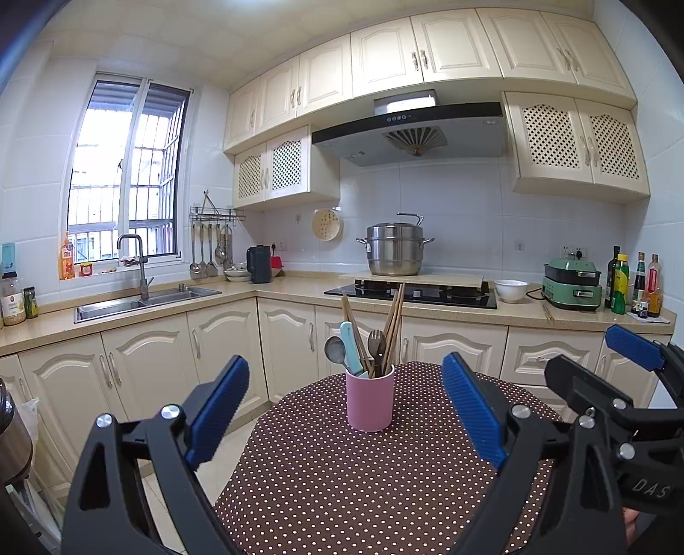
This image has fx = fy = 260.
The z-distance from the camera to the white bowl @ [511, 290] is 0.907 m.
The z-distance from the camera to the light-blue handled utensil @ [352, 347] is 0.447 m.
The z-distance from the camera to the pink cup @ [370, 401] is 0.396 m.
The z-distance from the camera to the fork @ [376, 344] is 0.461 m.
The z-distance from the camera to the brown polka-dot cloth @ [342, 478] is 0.295 m.
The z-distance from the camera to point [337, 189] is 1.657 m.
